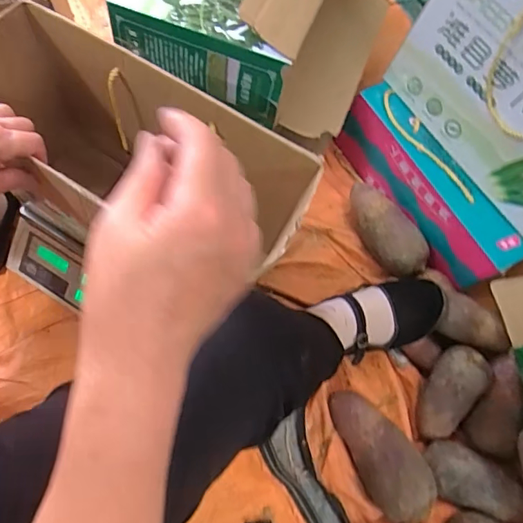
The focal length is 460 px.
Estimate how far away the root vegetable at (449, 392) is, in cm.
63.0
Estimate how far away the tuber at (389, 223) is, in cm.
73.8
